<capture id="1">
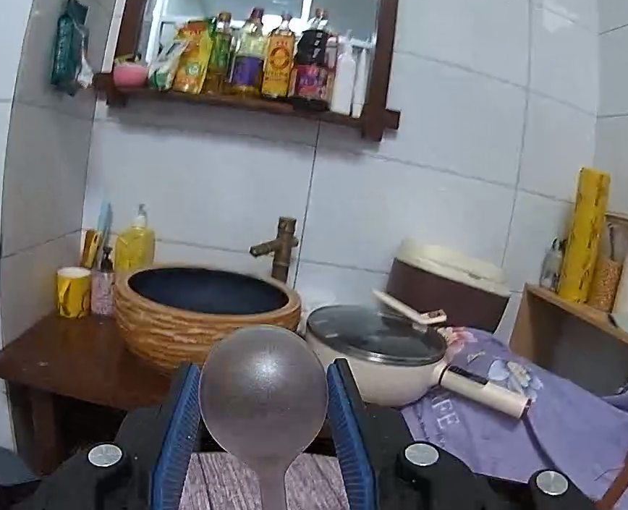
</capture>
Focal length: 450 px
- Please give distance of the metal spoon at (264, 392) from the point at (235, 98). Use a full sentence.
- The metal spoon at (264, 392) and the point at (235, 98) sit about 972 millimetres from each other.
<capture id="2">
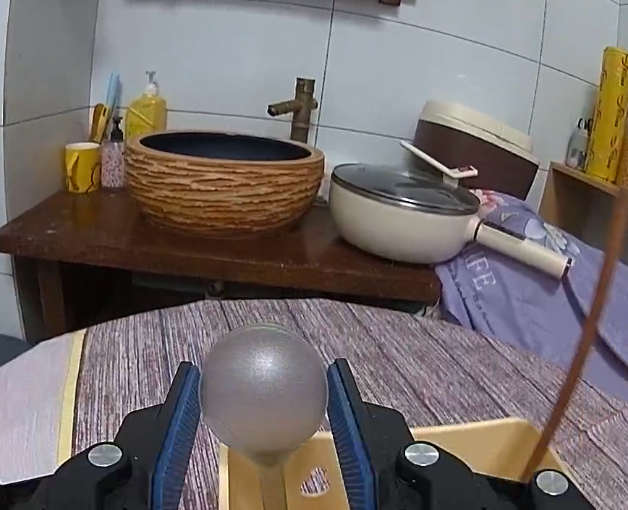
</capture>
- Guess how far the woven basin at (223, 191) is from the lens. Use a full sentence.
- Along the camera's viewing axis, the woven basin at (223, 191) is 679 millimetres out.
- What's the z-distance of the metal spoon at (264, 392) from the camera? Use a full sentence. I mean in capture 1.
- Relative to the camera, the metal spoon at (264, 392) sits at a depth of 110 millimetres.
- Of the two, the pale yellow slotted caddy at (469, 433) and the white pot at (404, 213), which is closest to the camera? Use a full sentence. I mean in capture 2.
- Comparing the pale yellow slotted caddy at (469, 433) with the white pot at (404, 213), the nearer to the camera is the pale yellow slotted caddy.
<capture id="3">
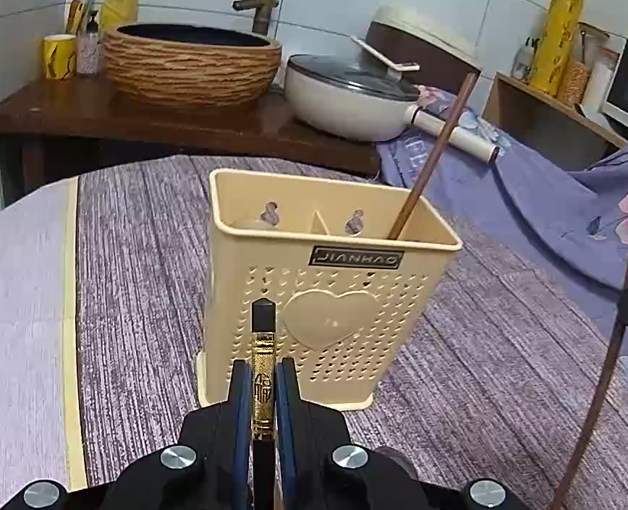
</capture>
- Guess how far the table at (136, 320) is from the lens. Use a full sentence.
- The depth of the table at (136, 320) is 343 millimetres.
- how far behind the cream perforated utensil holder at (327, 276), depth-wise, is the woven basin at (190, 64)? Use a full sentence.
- The woven basin at (190, 64) is farther from the camera than the cream perforated utensil holder at (327, 276) by 474 millimetres.
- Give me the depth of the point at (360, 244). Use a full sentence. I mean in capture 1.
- The point at (360, 244) lies at roughly 1170 millimetres from the camera.
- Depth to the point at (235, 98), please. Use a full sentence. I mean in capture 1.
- The point at (235, 98) appears at a camera distance of 979 millimetres.
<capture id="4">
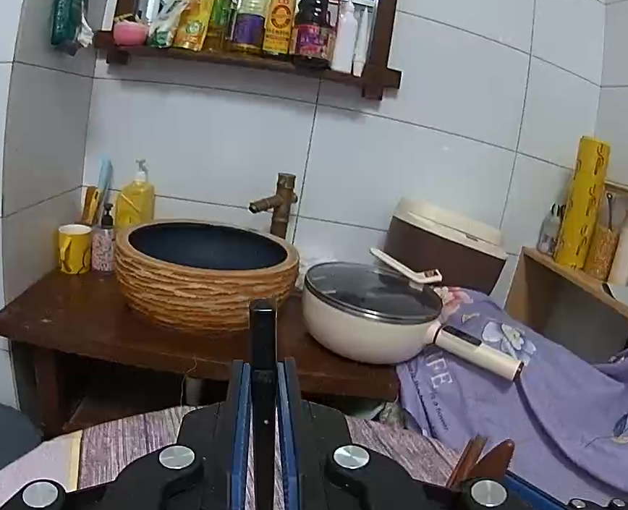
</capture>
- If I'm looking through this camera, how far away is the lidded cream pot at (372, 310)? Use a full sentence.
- The distance from the camera to the lidded cream pot at (372, 310) is 779 millimetres.
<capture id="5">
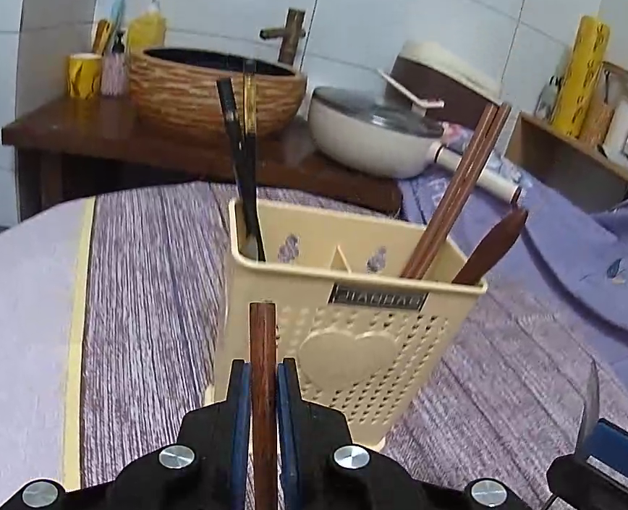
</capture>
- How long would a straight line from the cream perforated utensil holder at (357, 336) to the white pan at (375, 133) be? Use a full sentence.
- As the crow flies, the cream perforated utensil holder at (357, 336) to the white pan at (375, 133) is 618 millimetres.
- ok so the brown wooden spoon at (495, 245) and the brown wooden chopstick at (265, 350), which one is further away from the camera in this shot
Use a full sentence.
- In this photo, of the brown wooden spoon at (495, 245) and the brown wooden chopstick at (265, 350), the more distant one is the brown wooden spoon.
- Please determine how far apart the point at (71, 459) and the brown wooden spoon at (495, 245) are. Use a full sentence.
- Measured in 3D, the distance from the point at (71, 459) to the brown wooden spoon at (495, 245) is 285 millimetres.
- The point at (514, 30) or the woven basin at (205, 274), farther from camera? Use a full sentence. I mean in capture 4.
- Of the pair the point at (514, 30) and the woven basin at (205, 274), the one farther out is the point at (514, 30).
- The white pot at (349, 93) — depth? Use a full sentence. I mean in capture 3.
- The camera's distance to the white pot at (349, 93) comes out to 776 millimetres.
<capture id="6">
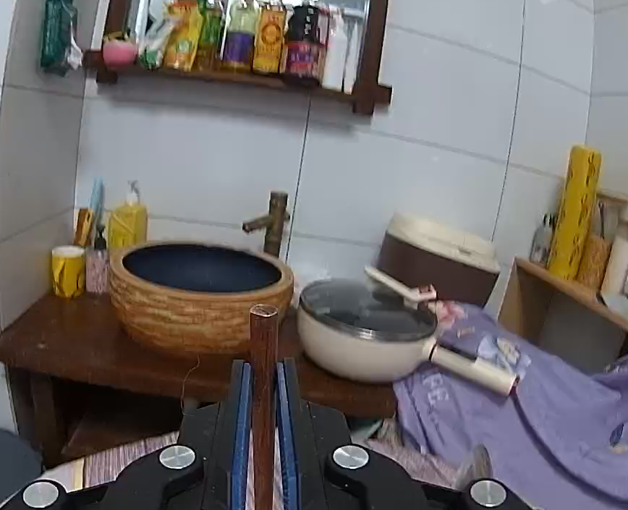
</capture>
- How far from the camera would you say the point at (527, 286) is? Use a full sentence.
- Judging by eye, the point at (527, 286) is 1269 millimetres from the camera.
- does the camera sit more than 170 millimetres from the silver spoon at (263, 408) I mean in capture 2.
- No.
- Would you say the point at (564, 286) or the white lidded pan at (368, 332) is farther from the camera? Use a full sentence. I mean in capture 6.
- Of the pair the point at (564, 286) and the white lidded pan at (368, 332), the one farther out is the point at (564, 286).
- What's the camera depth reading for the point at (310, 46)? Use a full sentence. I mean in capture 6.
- The point at (310, 46) has a depth from the camera of 933 millimetres.
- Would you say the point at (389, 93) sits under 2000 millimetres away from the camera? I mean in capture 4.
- Yes.
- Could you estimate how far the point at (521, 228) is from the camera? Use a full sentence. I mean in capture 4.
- The picture puts the point at (521, 228) at a depth of 1246 millimetres.
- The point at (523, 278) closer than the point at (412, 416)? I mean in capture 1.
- No.
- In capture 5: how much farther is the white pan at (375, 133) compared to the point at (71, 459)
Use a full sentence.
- The front-to-back separation from the point at (71, 459) back to the white pan at (375, 133) is 556 millimetres.
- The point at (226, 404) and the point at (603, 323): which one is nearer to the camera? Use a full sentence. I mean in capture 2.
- Of the point at (226, 404) and the point at (603, 323), the one in front from the camera's view is the point at (226, 404).
